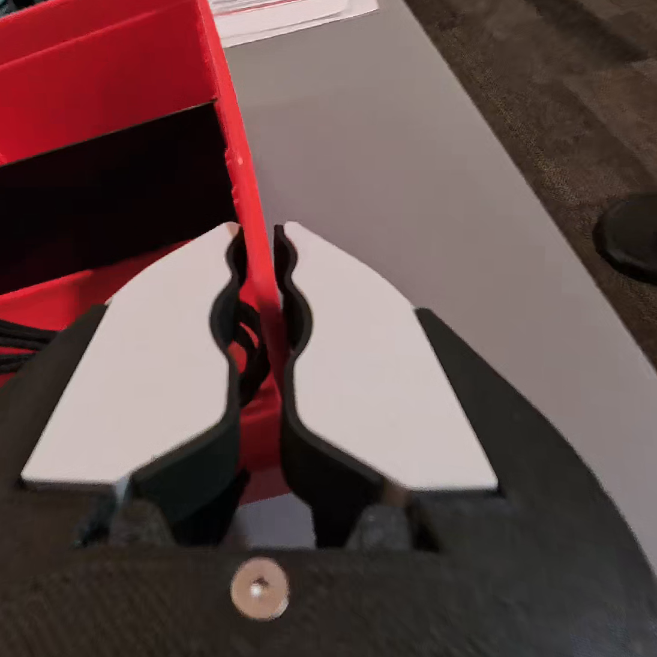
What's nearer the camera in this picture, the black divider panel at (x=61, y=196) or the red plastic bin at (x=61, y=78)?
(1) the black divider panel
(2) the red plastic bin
1
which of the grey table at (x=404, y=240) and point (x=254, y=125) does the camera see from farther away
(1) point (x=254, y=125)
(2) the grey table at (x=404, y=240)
1
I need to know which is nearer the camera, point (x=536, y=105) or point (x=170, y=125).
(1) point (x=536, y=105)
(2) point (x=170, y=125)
2
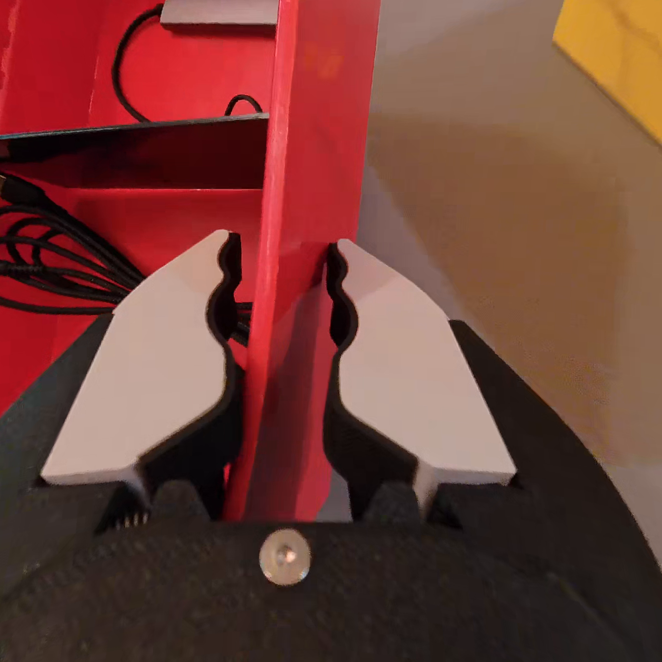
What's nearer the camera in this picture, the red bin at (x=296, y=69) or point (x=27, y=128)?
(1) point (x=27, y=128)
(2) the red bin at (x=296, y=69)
2
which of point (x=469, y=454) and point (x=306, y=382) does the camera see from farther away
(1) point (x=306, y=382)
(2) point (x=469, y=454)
1
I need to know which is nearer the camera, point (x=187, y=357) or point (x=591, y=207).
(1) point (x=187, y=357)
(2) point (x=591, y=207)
1
